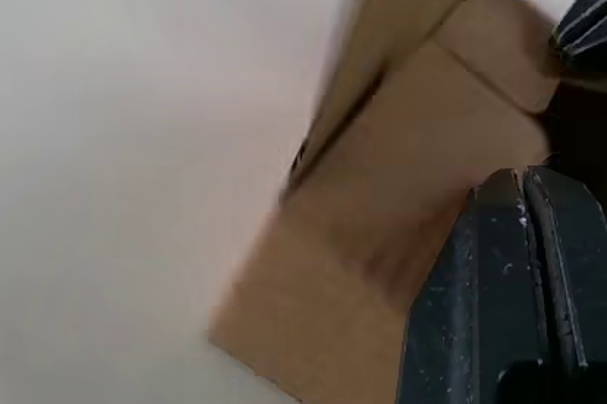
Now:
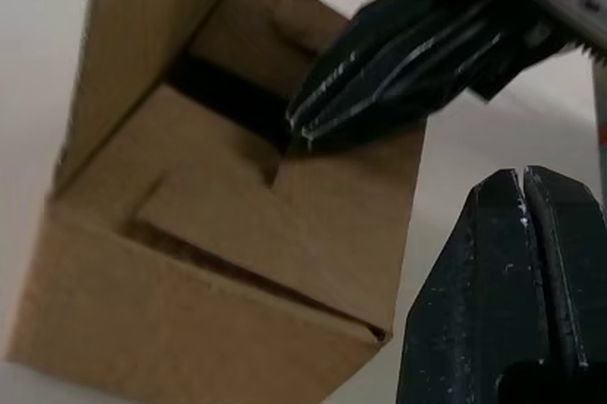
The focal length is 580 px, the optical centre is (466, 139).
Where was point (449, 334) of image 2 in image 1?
on the gripper
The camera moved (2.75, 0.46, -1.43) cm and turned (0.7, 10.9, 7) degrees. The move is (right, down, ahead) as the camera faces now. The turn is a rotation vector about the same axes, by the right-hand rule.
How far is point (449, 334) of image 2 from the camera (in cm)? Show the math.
Match in image 1: it moves with the camera, so can't triangulate
Depth ≈ 6.0 cm
